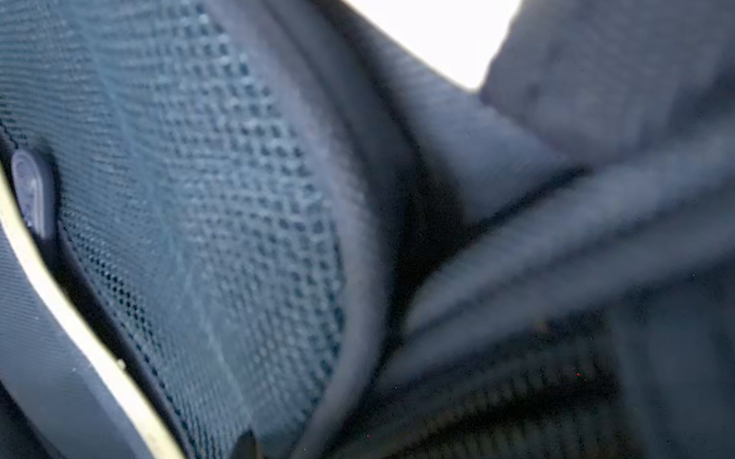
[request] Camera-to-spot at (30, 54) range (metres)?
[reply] Roughly 0.099 metres
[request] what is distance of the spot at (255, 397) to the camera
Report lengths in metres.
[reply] Roughly 0.094 metres
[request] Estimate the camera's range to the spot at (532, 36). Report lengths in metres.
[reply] Roughly 0.050 metres
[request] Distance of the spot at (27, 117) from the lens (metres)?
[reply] Roughly 0.115 metres
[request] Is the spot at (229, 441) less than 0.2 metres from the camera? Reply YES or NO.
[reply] YES
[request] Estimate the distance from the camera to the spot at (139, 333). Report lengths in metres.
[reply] Roughly 0.116 metres
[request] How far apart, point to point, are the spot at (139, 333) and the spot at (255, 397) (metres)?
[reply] Roughly 0.039 metres
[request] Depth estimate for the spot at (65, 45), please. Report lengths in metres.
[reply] Roughly 0.084 metres
